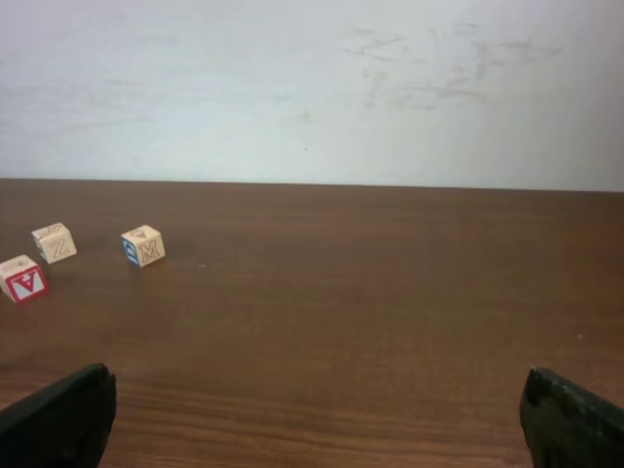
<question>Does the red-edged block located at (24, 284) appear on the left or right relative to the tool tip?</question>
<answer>left</answer>
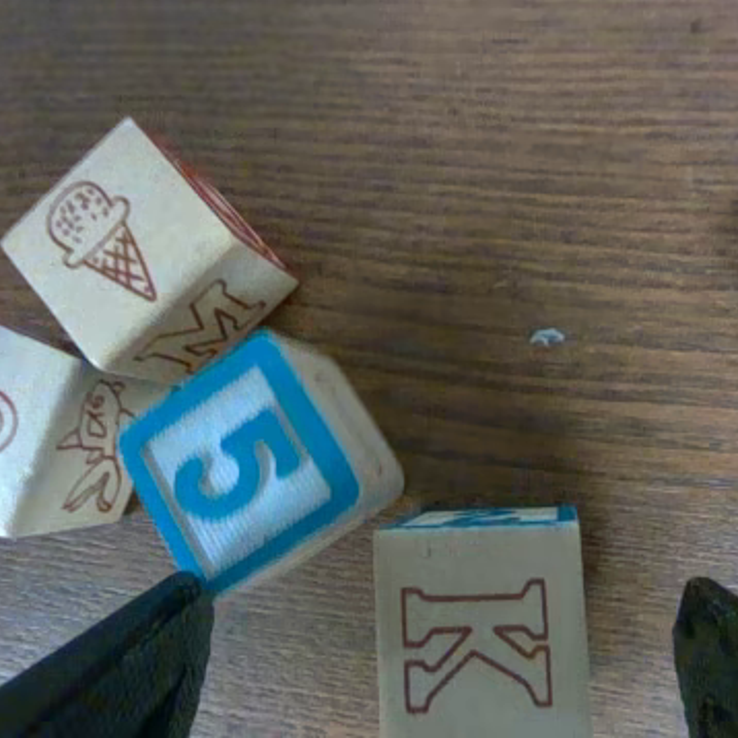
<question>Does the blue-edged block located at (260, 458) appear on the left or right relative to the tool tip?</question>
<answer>left</answer>
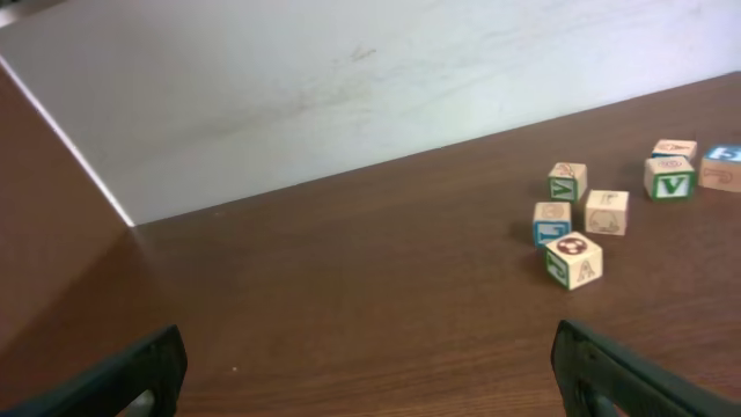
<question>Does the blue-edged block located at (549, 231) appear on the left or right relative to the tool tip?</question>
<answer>right</answer>
